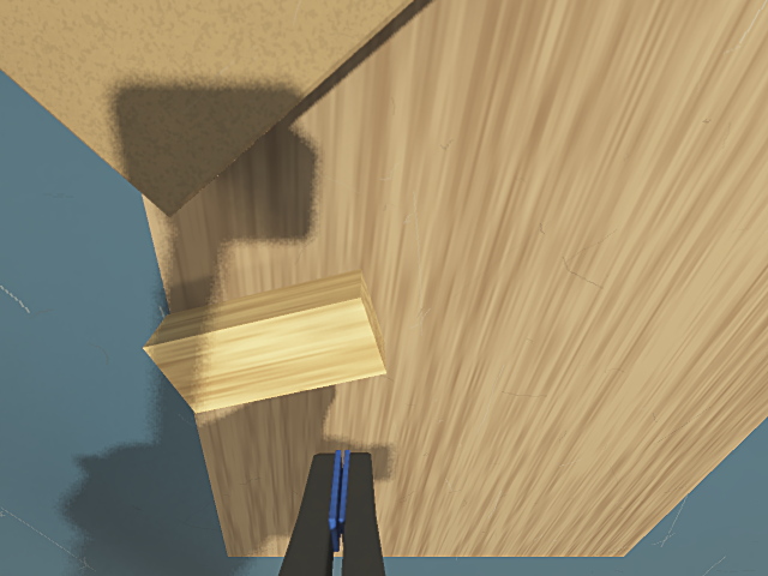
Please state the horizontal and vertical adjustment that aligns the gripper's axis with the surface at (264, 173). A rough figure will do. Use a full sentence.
The planar move that aligns the end effector with the surface at (264, 173) is 0.02 metres to the left and 0.06 metres up.
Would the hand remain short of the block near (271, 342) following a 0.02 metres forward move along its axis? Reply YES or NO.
YES
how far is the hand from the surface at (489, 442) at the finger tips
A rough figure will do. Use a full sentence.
Distance from the claw tips to the surface at (489, 442) is estimated at 0.11 metres.
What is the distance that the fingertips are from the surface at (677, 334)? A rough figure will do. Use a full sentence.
The surface at (677, 334) is located 0.14 metres from the end effector's fingertips.
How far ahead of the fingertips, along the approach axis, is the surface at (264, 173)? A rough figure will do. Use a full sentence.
The axial distance from the jaws to the surface at (264, 173) is 0.05 metres.
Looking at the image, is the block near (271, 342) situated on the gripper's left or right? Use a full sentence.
With respect to the fingers, the block near (271, 342) is located on the left.
